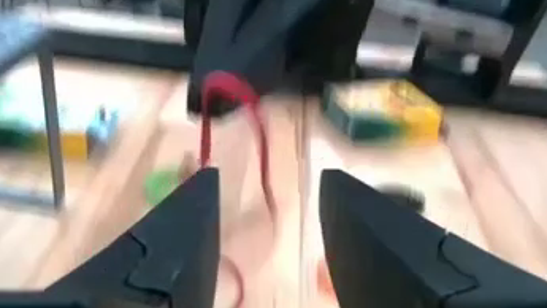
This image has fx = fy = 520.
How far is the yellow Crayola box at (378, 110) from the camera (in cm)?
50.7
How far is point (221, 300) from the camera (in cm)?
30.6
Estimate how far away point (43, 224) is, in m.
0.355
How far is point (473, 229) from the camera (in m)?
0.385
